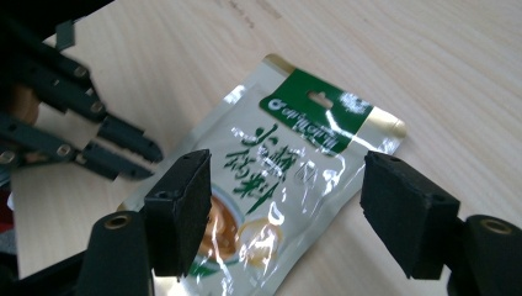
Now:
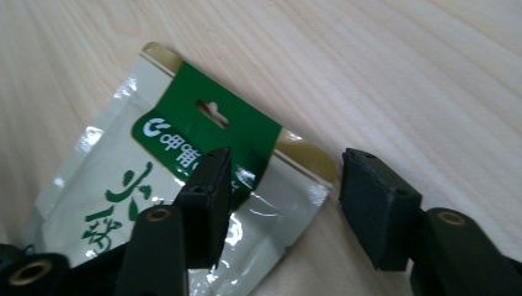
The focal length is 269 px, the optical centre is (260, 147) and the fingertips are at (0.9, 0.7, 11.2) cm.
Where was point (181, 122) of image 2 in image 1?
[295, 103]
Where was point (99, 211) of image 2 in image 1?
[237, 152]
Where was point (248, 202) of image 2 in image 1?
[348, 148]
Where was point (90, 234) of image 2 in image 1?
[231, 165]
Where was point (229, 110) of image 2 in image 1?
[334, 97]
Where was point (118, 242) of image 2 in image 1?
[254, 171]
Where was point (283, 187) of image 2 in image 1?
[371, 139]
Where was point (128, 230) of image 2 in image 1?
[263, 163]
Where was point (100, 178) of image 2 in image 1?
[235, 131]
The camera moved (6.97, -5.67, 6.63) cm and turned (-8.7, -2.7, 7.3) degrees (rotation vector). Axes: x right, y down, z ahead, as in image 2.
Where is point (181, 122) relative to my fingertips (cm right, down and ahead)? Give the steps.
In image 1: (295, 103)
Lens distortion: small
Without the rotation = (295, 103) rotated by (8.7, 2.7, -7.3) degrees = (301, 54)
Parallax in x = 301 - 181 = 120 px
Pixels from centre = 301 - 260 = 41 px
Depth = (focal length * move right - pixels from centre * move ahead) / parallax = (269 * 6.97 - 41 * 6.63) / 120 = (1874.93 - 271.83) / 120 = 1603.1 / 120 = 13.4 cm
Right of the camera = (x - centre x) * depth / focal length = (181 - 260) * 13.4 / 269 = -3.9 cm
Down from the camera = (y - centre y) * depth / focal length = (122 - 147) * 13.4 / 269 = -1.2 cm
From the fingertips = (right, down, depth) - fingertips = (-3.9, -1.2, 13.4) - (0.9, 0.7, 11.2) = (-4.8, -1.9, 2.2) cm
If I closed now, would that point be between the fingertips? no
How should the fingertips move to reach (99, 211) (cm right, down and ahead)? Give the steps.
In image 1: (237, 152)
Lens distortion: small
Without the rotation = (237, 152) rotated by (8.7, 2.7, -7.3) degrees = (248, 113)
Parallax in x = 248 - 99 = 149 px
Pixels from centre = 248 - 260 = -12 px
Depth = (focal length * move right - pixels from centre * move ahead) / parallax = (269 * 6.97 - (-12) * 6.63) / 149 = (1874.93 - (-79.56)) / 149 = 1954.49 / 149 = 13.1 cm
Right of the camera ≈ -8.0 cm
Down from the camera ≈ 3.1 cm
From the fingertips = (right, down, depth) - fingertips = (-8.0, 3.1, 13.1) - (0.9, 0.7, 11.2) = (-8.9, 2.4, 1.9) cm
If I closed now, would that point be between the fingertips? no
